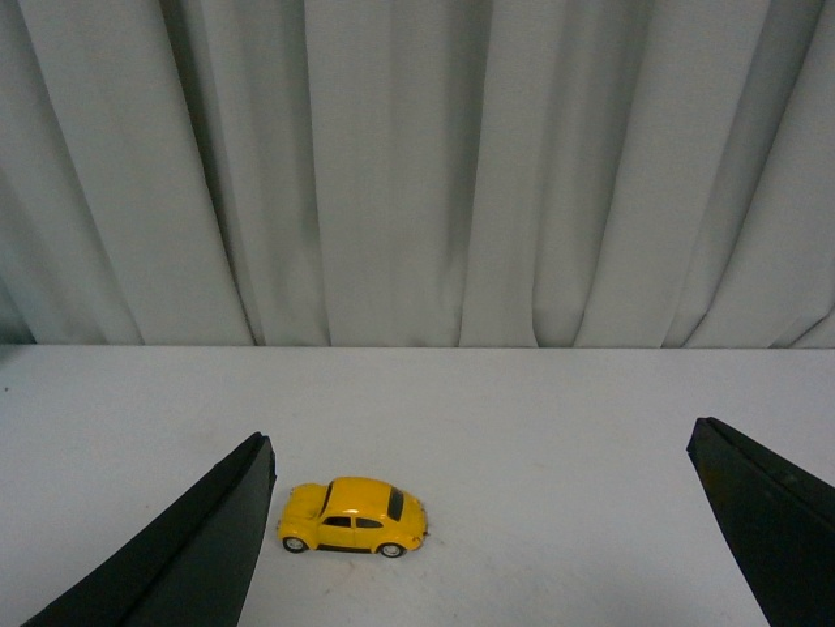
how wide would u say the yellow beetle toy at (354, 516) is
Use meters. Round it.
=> Approximately 0.05 meters
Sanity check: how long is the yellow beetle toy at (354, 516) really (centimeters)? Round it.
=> Approximately 10 centimeters
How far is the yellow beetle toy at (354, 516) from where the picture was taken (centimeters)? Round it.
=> Approximately 35 centimeters
